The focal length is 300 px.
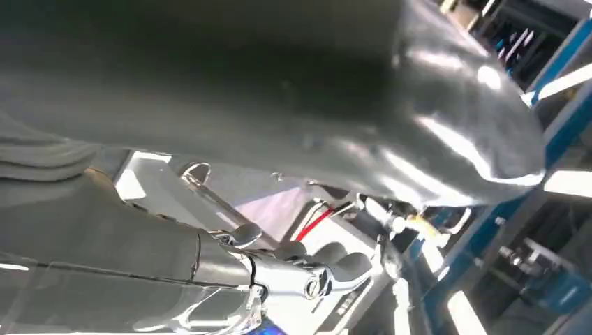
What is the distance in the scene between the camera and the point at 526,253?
1.82m

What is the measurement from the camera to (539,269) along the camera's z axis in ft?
5.84

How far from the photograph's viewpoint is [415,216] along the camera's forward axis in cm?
189.6

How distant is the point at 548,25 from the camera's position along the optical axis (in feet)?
16.12
